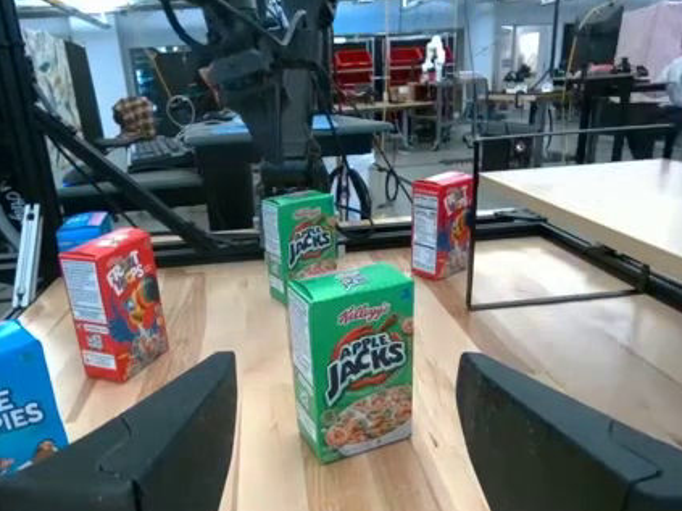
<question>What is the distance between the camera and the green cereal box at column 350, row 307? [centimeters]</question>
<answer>32 cm.</answer>
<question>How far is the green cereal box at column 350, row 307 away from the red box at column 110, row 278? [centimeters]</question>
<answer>23 cm.</answer>
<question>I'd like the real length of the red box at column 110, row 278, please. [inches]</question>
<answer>5 in.</answer>
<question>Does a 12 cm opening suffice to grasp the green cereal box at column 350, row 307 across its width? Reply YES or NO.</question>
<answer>YES.</answer>
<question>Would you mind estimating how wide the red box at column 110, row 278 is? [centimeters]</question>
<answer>7 cm.</answer>
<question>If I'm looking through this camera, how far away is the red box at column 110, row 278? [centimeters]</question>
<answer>44 cm.</answer>
